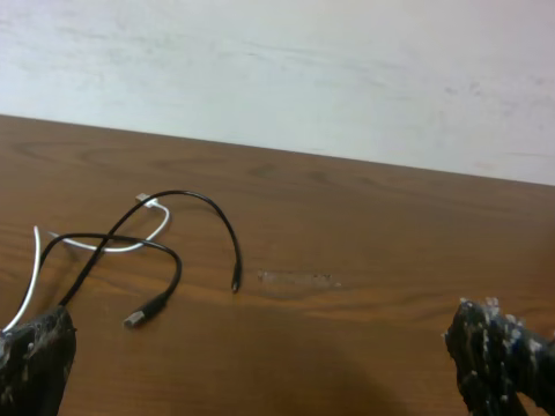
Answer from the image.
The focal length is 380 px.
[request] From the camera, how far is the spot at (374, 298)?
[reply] Approx. 35.3 cm
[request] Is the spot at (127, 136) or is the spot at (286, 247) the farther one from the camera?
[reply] The spot at (127, 136)
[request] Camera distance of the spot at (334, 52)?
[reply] Approx. 53.3 cm
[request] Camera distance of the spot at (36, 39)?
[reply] Approx. 50.7 cm
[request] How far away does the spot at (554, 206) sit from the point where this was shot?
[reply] Approx. 59.5 cm
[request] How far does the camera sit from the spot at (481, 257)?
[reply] Approx. 44.1 cm
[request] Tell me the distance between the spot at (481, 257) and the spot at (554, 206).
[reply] Approx. 25.1 cm
